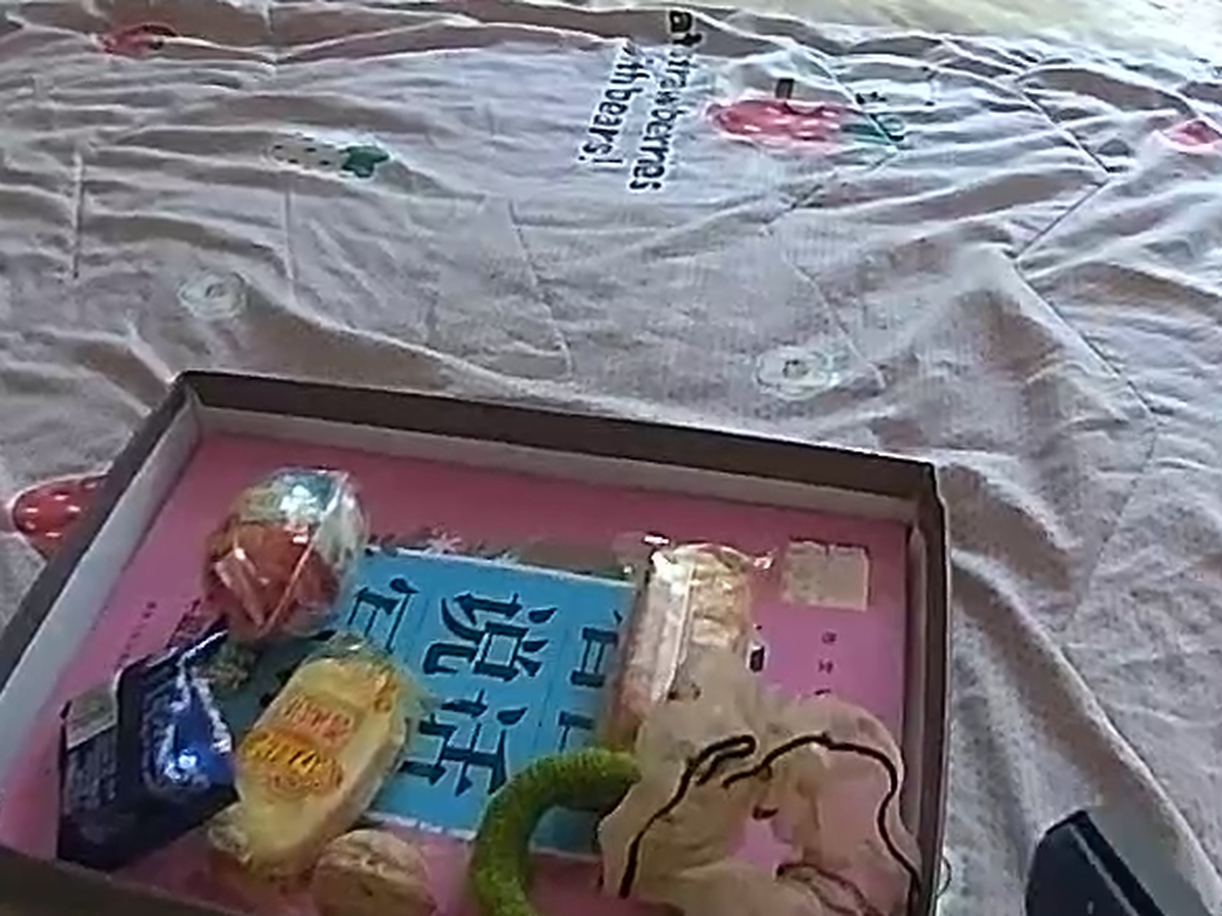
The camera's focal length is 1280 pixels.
Prompt: the move from the blue snack packet at pixel 142,744 to the long pastry packet at pixel 683,629 in camera left/right, up/down, forward/back?
Options: 167 millimeters to the left / 30 millimeters up / 42 millimeters forward | 167 millimeters to the left / 30 millimeters down / 42 millimeters forward | 167 millimeters to the right / 30 millimeters down / 42 millimeters forward | 167 millimeters to the right / 30 millimeters up / 42 millimeters forward
Response: 167 millimeters to the right / 30 millimeters up / 42 millimeters forward

Prompt: So in this shot, is the long pastry packet at pixel 683,629 right or left of the red-orange packet at pixel 284,546?
Options: left | right
Response: right

Prompt: Going from the red-orange packet at pixel 284,546 to the yellow packet at pixel 325,744, what are the camera-frame left/right, up/down and forward/back distances?
Options: 18 millimeters to the right / 58 millimeters up / 37 millimeters back | 18 millimeters to the right / 58 millimeters down / 37 millimeters back
Response: 18 millimeters to the right / 58 millimeters down / 37 millimeters back

Prompt: Seen in the photo, is the blue snack packet at pixel 142,744 positioned left or right of the shallow grey box at pixel 565,438?
Options: left | right
Response: left

Prompt: Toward the long pastry packet at pixel 683,629 in the image: is the shallow grey box at pixel 565,438 moved up or down?
Options: up | down
Response: down

Prompt: Robot gripper fingers open to 21 millimeters: is the yellow packet at pixel 325,744 narrow enough to fit between them?
Options: No | Yes
Response: No

